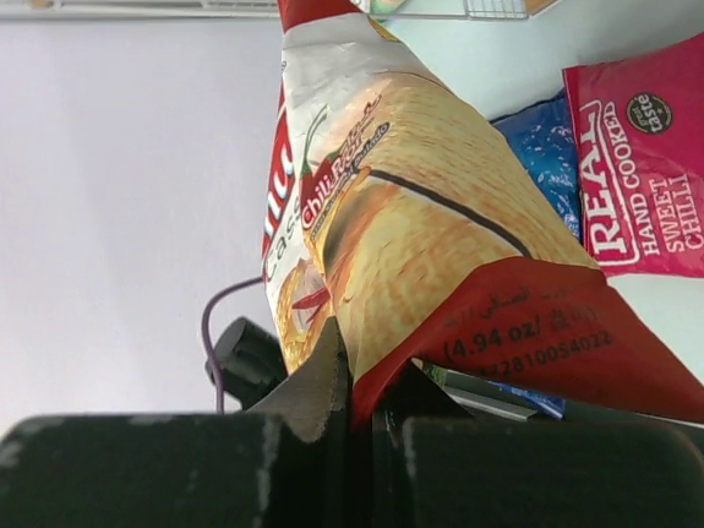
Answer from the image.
**Question:** What is the range offset of point <36, 60> behind point <520, 310>?
**Answer:** Point <36, 60> sits 65.1 cm further back.

**Question:** Between point <688, 49> and point <147, 174>, which is further from where the shot was taken?
**Answer:** Farther: point <147, 174>

**Question:** Is point <22, 333> more remote from the camera than point <381, 86>?
**Answer:** Yes.

**Question:** Can you tell how far point <583, 63> is from the camera?
**Answer:** Maybe 42.1 cm.

**Question:** how far is point <520, 310> from point <381, 86> in real life
**Answer:** I'd say 8.5 cm.

